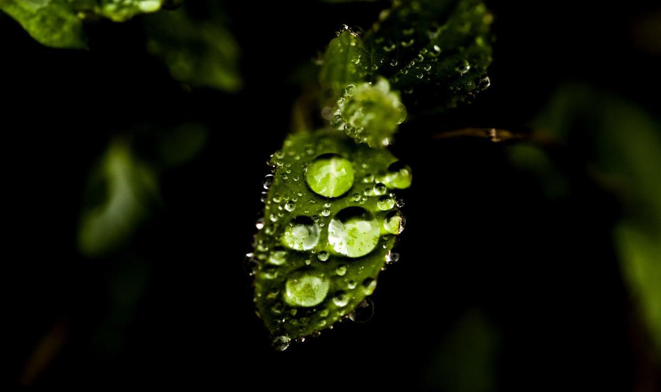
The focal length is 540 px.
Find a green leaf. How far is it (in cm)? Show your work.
Position in the image: (323, 231)
Opposite edges: (281, 348), (353, 142)
Span in pixels = √((353 − 281)² + (348 − 142)²) = 218 px
Real span ≈ 2.1 cm
Depth = focal length × real span ÷ span in pixels = 540 × 2.1 ÷ 218 = 5.2 cm
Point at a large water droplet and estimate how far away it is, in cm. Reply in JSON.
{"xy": [353, 232], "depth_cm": 5.4}
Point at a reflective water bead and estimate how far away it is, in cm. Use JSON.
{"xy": [306, 287], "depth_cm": 5.2}
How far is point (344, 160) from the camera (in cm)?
5.8
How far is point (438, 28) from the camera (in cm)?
5.5
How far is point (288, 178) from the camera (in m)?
0.055
